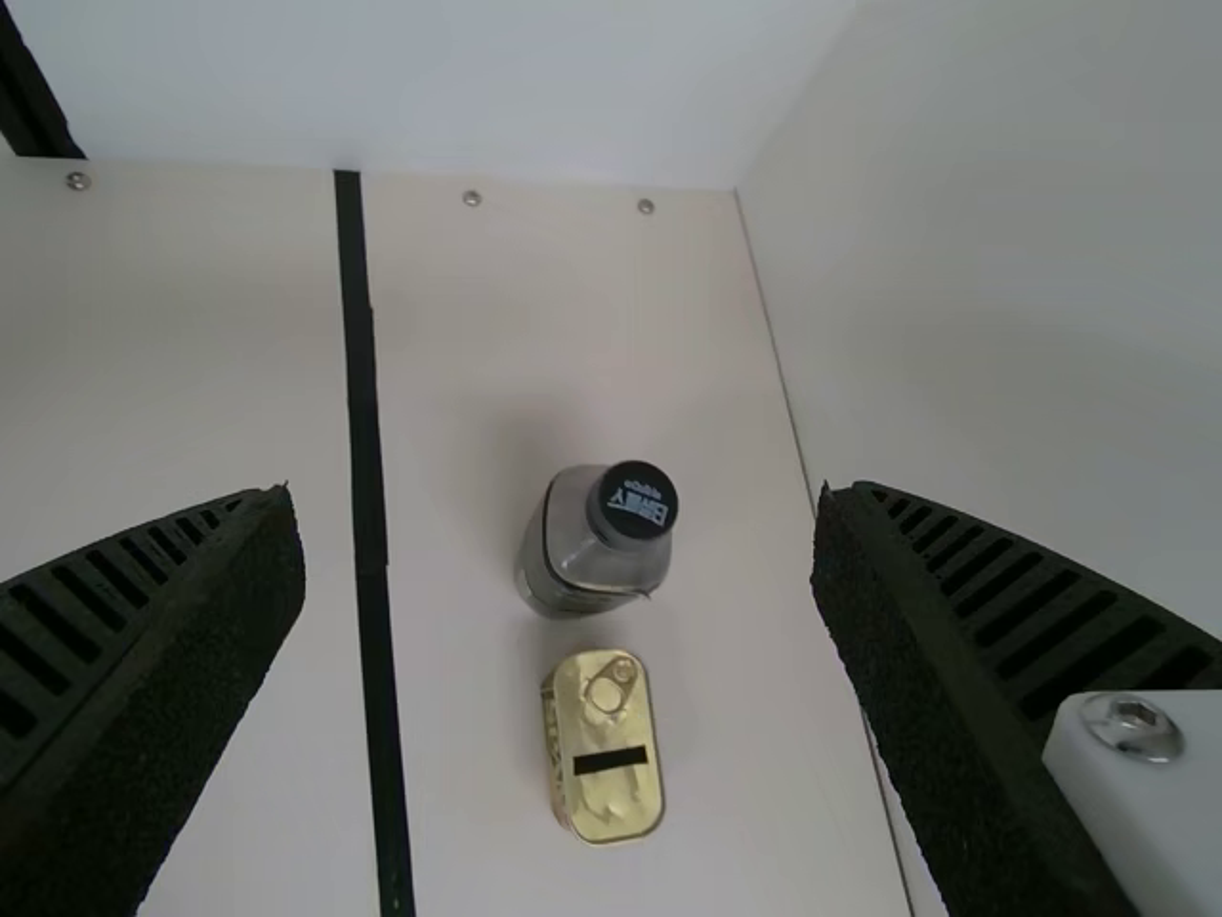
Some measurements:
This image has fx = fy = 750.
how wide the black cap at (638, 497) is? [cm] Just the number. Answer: 3.6
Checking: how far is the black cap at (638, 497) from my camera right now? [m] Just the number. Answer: 0.338
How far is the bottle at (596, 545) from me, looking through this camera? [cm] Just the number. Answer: 35.0
